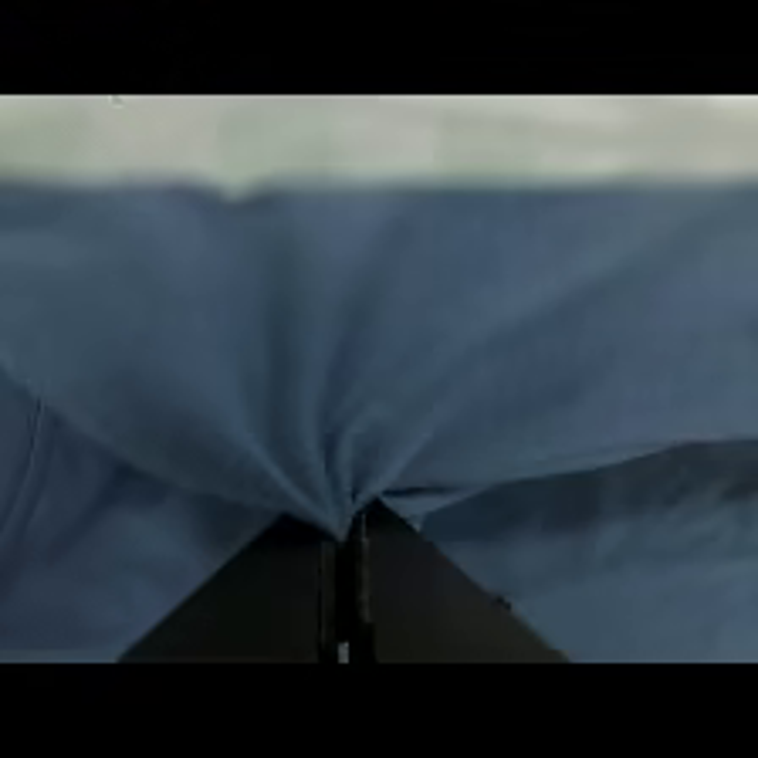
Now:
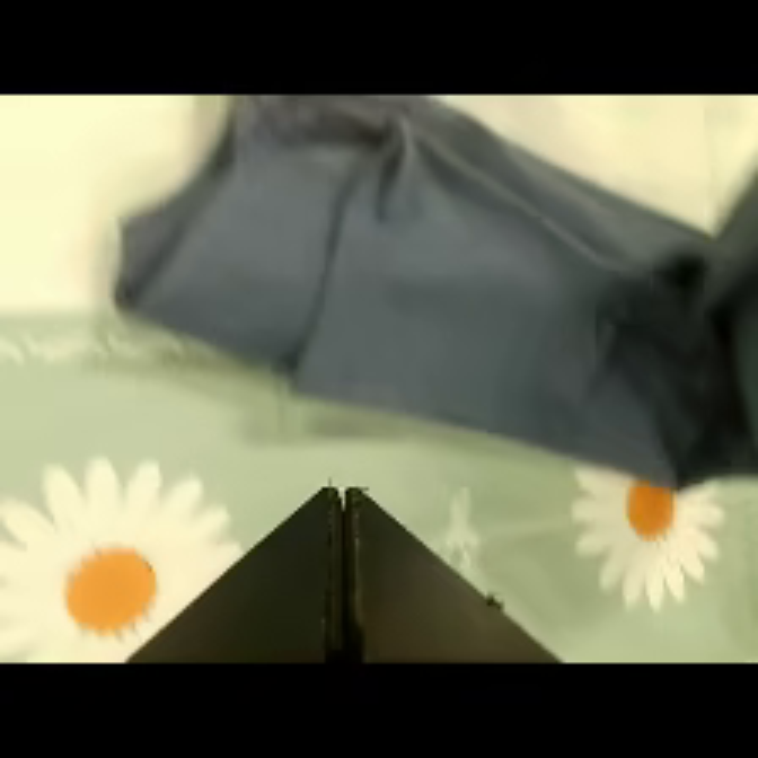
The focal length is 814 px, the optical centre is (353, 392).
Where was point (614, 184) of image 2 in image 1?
out of view
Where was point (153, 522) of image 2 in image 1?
out of view
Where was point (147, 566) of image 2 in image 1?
out of view
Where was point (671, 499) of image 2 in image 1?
out of view
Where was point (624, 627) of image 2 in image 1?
out of view
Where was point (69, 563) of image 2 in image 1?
out of view
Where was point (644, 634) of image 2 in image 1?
out of view
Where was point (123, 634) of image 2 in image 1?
out of view
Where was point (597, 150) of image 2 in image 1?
out of view
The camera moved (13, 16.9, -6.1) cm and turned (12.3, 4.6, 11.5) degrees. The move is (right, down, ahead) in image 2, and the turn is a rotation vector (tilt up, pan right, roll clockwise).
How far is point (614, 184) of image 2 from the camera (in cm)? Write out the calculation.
Match in image 1: out of view, so can't triangulate
Estimated depth ≈ 50.0 cm
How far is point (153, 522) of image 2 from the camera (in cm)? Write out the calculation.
Match in image 1: out of view, so can't triangulate
Estimated depth ≈ 36.0 cm
